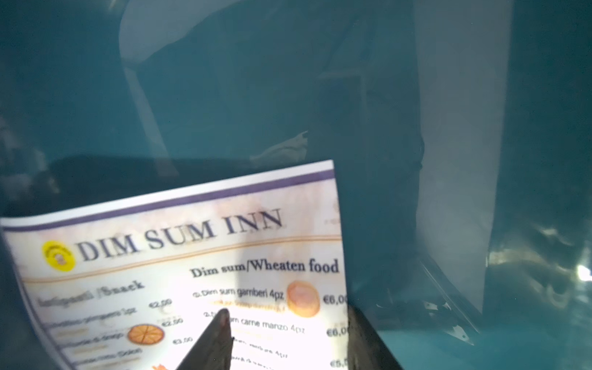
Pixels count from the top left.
What's the z-distance of the spot at pixel (415, 258) from the camera? A rough figure will do. Answer in a sentence. -> The z-distance from the camera to the spot at pixel (415, 258) is 90 mm.
What is the depth value of the spot at pixel (511, 251)? A rough figure will do. Answer in a sentence. -> The range from the camera to the spot at pixel (511, 251) is 83 mm.
Range to the spot at pixel (231, 323)? A rough figure will do. Answer in a sentence. -> The estimated depth of the spot at pixel (231, 323) from the camera is 99 mm.
Give me the direct distance from the spot at pixel (8, 74) to the spot at pixel (511, 251). A rough figure will do. Answer in a sentence. -> Between the spot at pixel (8, 74) and the spot at pixel (511, 251), the distance is 169 mm.
How far is the spot at pixel (168, 308) located from the spot at pixel (231, 323)? A rough figure will do. Answer in a sentence. -> Going straight from the spot at pixel (168, 308) to the spot at pixel (231, 323) covers 27 mm.
Along the viewing direction, how far away is the spot at pixel (168, 308)? A rough figure will do. Answer in a sentence. -> From the lens, the spot at pixel (168, 308) is about 99 mm away.
If I drew a straight line from the spot at pixel (415, 258) to the spot at pixel (304, 10), how long would it be? A rough figure will do. Answer in a sentence. -> Between the spot at pixel (415, 258) and the spot at pixel (304, 10), the distance is 83 mm.
What is the depth value of the spot at pixel (459, 52)? A rough figure will do. Answer in a sentence. -> The photo places the spot at pixel (459, 52) at a depth of 66 mm.
